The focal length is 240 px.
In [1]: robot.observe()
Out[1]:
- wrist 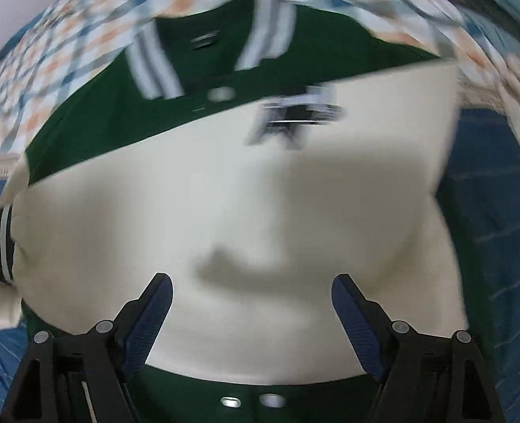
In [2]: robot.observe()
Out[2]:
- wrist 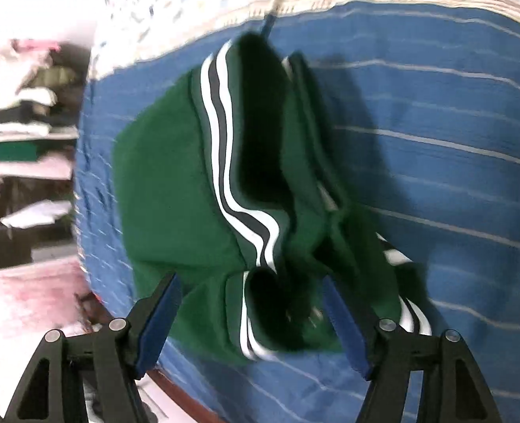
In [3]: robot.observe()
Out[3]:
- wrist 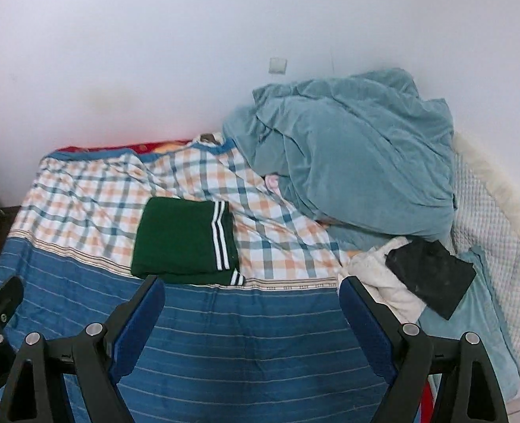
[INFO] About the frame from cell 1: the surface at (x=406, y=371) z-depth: 5 cm
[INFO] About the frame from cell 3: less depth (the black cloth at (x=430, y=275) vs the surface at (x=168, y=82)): The black cloth at (x=430, y=275)
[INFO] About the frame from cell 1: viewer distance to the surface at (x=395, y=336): 7 cm
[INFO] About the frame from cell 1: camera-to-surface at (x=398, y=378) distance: 5 cm
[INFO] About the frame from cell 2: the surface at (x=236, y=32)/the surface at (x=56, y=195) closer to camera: The surface at (x=236, y=32)
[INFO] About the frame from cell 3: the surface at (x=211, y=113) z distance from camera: 120 cm
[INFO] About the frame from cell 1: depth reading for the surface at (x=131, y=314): 7 cm
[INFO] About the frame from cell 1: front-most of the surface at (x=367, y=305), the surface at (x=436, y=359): The surface at (x=436, y=359)
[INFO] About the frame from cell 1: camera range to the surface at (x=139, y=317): 7 cm
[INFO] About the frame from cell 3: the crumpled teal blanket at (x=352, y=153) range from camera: 88 cm
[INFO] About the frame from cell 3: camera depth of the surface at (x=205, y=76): 104 cm
